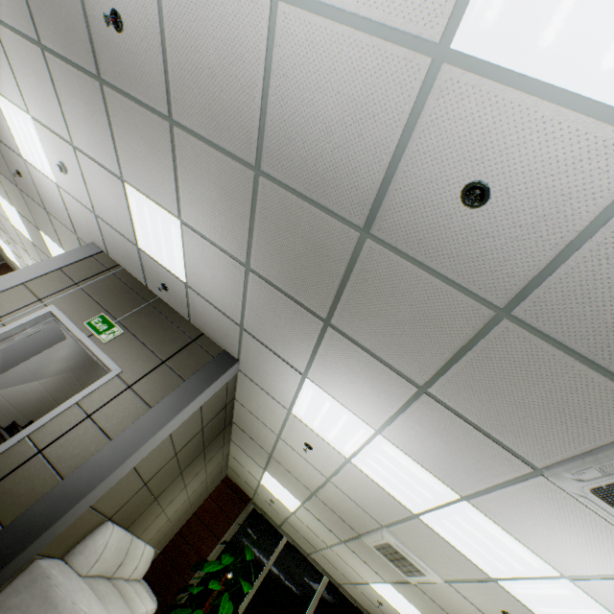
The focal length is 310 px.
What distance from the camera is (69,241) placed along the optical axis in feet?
19.9

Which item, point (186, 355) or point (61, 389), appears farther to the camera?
point (61, 389)

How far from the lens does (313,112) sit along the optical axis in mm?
1906

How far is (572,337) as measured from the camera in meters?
1.72

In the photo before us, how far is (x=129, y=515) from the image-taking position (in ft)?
14.4

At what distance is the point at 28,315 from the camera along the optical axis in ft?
13.8

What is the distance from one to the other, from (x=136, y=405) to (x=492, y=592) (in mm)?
4824

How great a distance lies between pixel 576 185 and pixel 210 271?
3.22m

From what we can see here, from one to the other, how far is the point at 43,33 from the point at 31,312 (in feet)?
10.7

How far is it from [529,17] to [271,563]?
10.4 metres

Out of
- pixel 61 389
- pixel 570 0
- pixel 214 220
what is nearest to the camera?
pixel 570 0

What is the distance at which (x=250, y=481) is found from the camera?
25.1 ft

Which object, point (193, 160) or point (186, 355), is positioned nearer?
point (193, 160)

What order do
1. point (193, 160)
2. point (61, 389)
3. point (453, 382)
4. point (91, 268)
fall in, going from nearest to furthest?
point (453, 382) < point (193, 160) < point (91, 268) < point (61, 389)

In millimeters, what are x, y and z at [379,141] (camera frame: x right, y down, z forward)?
(418, -954, 1771)

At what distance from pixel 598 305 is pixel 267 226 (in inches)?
88.3

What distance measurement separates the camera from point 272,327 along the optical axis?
3438 millimetres

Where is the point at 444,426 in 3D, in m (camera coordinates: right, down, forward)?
(1.20, 1.04, 2.67)

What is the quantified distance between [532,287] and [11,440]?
4814mm

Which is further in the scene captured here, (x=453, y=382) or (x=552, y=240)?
(x=453, y=382)

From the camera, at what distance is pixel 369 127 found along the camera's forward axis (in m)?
1.76

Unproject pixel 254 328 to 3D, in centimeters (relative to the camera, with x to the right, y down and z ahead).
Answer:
(-63, 26, 368)

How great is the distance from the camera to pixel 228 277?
3.43 m
